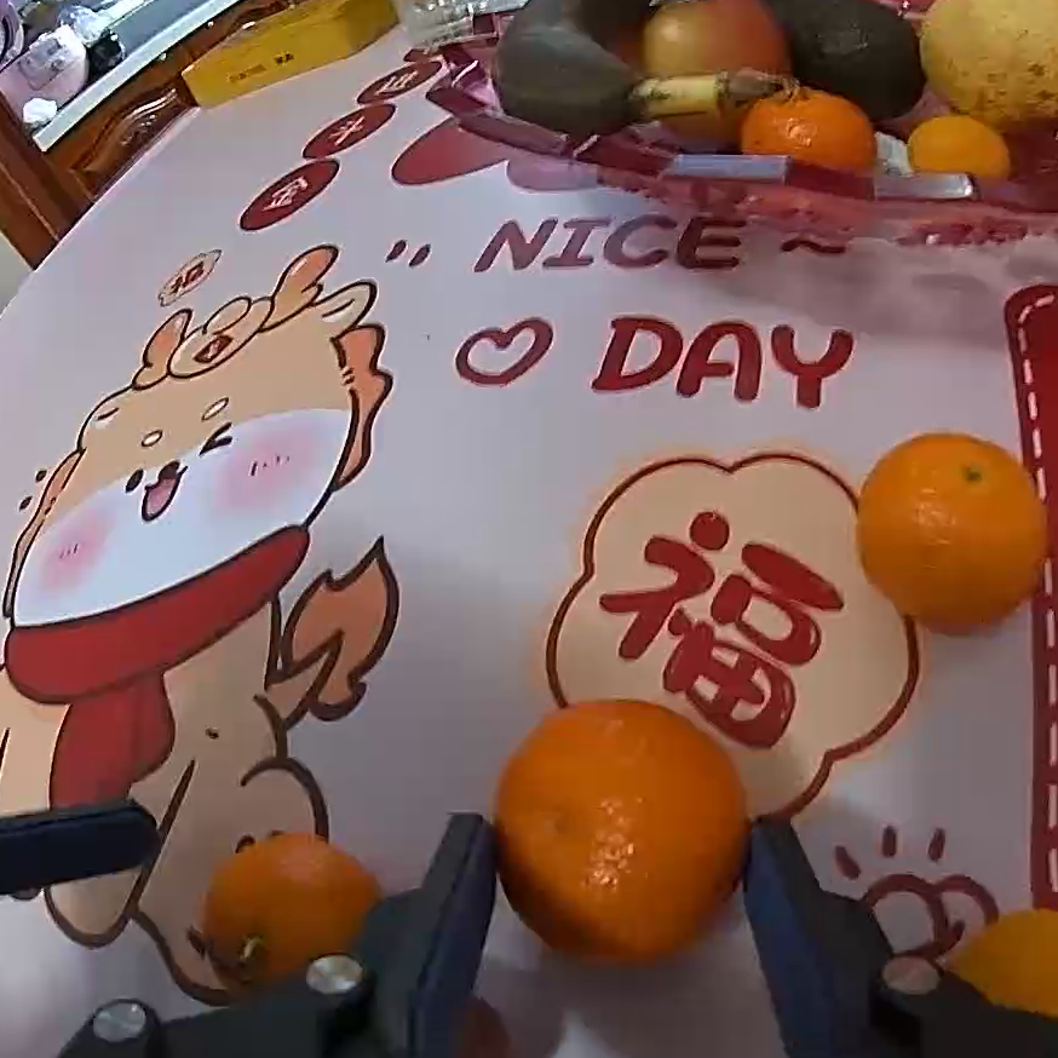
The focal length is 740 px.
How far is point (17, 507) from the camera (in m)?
0.244
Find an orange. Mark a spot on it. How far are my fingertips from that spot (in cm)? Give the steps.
Where the fingertips would meet: at (625, 844), depth ≈ 12.9 cm
Orange: at (619, 810), depth ≈ 10.8 cm
Forward = object depth - fingertip depth = 10.8 - 12.9 = -2.1 cm
Right of the fingertips ≈ -0.1 cm
Down from the fingertips ≈ -1.1 cm
Straight-line distance = √(forward² + right² + down²) = √((-2.1)² + (-0.1)² + (-1.1)²) = 2.4 cm
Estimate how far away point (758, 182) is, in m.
0.121
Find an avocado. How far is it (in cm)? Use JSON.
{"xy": [855, 45], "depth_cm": 19.5}
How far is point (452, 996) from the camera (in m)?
0.082
